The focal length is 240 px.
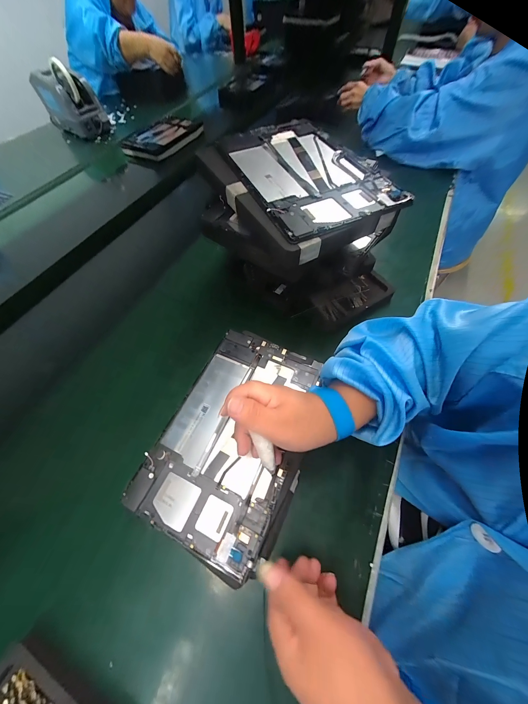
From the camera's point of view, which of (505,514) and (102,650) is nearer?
(505,514)

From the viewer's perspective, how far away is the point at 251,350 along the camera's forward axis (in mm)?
335

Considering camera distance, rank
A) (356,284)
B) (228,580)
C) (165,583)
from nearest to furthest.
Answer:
(228,580) < (165,583) < (356,284)

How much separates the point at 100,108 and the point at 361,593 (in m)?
1.356

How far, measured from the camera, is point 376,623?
285 millimetres

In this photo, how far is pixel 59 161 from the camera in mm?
923

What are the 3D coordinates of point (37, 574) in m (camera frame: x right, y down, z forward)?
(-0.282, 0.277, 0.300)

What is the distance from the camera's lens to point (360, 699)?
149 mm

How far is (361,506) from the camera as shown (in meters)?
0.291

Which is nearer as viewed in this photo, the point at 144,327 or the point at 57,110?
the point at 144,327

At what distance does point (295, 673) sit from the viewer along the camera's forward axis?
0.166 meters

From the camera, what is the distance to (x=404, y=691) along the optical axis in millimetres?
164

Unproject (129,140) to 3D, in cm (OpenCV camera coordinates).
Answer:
(-41.7, -65.6, 74.6)

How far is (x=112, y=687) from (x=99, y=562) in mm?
135

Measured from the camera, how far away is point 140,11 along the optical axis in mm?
999

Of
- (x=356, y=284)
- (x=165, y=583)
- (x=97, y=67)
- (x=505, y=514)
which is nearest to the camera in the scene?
(x=505, y=514)

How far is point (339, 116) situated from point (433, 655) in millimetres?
1081

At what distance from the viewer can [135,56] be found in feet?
3.074

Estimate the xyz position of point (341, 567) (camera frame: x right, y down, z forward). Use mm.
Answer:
(85, 235, 263)

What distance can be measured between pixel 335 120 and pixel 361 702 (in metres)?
1.080

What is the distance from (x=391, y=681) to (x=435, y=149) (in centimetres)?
95.4

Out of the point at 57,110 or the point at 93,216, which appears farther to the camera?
the point at 93,216

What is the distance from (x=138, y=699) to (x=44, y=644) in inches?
4.11
